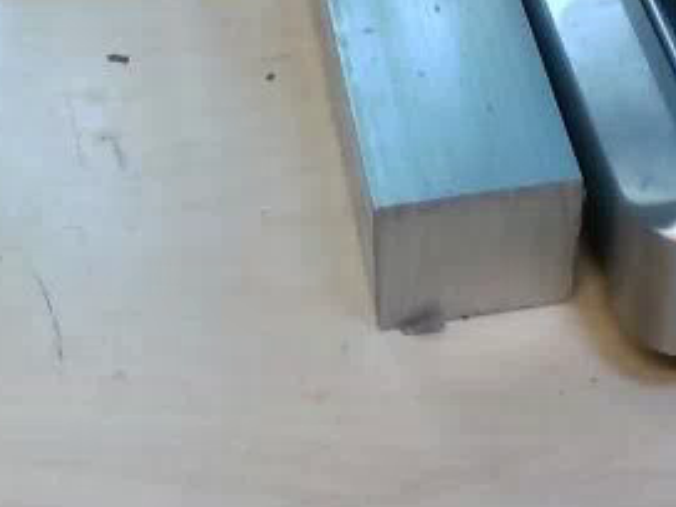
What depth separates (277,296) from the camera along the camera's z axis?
0.401m

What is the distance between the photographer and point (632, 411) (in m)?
0.376

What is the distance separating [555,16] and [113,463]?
16.0 cm

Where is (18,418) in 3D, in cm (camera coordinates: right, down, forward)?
(-8.1, 4.2, 38.3)

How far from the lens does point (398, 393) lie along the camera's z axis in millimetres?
382

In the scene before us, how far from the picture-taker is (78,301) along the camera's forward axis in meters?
0.403

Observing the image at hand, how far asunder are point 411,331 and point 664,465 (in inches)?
2.78

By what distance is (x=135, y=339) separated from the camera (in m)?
0.395

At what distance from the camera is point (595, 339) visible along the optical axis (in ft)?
1.275

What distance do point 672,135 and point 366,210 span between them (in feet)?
0.242

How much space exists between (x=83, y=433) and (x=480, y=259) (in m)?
0.109

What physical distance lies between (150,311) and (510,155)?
107mm

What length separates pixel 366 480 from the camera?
36.8cm

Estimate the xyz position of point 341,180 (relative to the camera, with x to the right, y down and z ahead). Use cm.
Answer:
(0.1, -2.1, 42.5)

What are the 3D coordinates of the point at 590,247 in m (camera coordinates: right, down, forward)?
(0.066, -0.002, 0.401)

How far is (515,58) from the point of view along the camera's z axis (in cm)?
38.0

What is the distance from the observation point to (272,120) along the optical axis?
43.9 cm

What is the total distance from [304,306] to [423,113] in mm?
64
